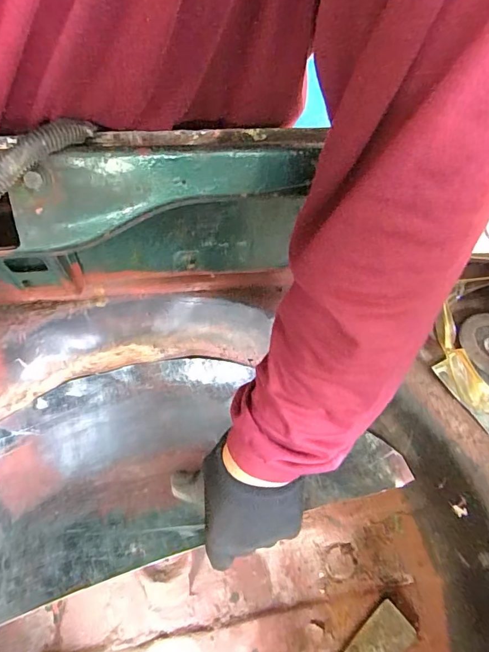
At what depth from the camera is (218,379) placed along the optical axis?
1.920ft

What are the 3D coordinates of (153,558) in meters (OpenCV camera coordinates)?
(-0.084, 0.213, 0.397)

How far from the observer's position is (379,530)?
0.503m

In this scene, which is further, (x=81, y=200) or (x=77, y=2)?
(x=81, y=200)

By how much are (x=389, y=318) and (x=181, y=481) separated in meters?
0.312

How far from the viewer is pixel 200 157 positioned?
262 millimetres

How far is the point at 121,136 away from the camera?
266 mm

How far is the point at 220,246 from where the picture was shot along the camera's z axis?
0.423 meters

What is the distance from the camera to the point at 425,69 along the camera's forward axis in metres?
0.157

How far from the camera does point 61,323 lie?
1.610 ft

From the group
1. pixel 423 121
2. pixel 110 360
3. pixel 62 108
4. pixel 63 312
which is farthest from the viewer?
pixel 110 360

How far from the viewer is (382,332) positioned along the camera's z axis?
231 mm

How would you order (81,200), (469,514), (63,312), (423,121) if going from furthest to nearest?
(63,312)
(469,514)
(81,200)
(423,121)

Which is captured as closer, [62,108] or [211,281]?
[62,108]

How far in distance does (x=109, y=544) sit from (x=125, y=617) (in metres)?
0.073

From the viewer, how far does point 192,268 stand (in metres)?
0.442

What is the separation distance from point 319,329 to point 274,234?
0.184 metres

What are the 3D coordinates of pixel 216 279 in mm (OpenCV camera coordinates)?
(-33, -56, 491)

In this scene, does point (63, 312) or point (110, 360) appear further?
point (110, 360)

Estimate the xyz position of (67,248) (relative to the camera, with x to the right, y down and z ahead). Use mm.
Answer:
(-117, -52, 274)

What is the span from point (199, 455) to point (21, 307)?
0.261 metres

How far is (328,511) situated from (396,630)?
4.92 inches

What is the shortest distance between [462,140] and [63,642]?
0.524 meters
